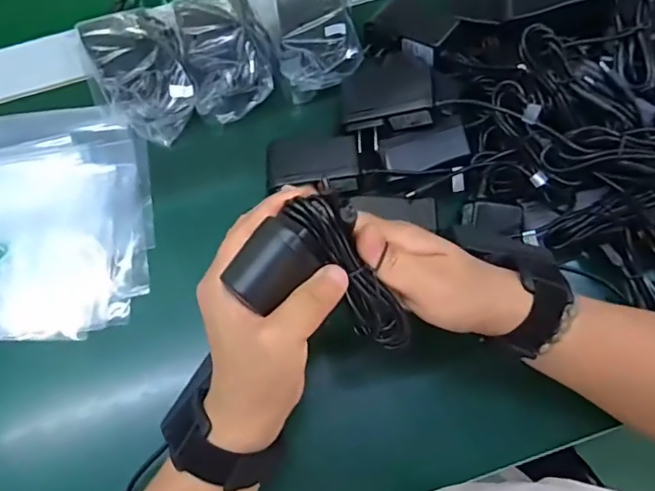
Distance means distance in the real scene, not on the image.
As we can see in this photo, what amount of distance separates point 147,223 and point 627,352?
348 mm

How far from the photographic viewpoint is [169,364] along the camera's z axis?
38.5 centimetres

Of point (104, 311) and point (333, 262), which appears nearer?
point (333, 262)

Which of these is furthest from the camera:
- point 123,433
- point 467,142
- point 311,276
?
point 467,142

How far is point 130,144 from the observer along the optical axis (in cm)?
42.9

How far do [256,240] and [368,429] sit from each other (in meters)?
0.218

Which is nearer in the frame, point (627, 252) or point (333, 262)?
point (333, 262)

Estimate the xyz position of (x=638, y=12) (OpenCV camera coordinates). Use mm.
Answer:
(212, -160, 378)

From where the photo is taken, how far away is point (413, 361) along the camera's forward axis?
0.409 meters

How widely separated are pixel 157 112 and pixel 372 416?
294 millimetres

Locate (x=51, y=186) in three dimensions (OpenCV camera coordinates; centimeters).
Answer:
(-22.3, -4.8, 41.3)

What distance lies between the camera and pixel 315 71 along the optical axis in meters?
0.423

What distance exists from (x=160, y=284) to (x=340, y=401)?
16.7 cm

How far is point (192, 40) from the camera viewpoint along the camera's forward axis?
16.40 inches

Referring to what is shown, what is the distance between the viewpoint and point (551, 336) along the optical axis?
307mm

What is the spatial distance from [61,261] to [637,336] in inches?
15.92

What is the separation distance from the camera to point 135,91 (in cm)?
40.8

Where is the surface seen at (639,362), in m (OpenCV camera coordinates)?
(0.192, 0.073, 0.336)

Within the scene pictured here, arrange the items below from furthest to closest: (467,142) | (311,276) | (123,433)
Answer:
1. (467,142)
2. (123,433)
3. (311,276)

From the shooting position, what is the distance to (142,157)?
0.425 metres

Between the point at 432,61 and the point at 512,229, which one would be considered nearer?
the point at 512,229

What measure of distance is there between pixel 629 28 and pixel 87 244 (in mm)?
423

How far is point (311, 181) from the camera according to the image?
40.3 centimetres
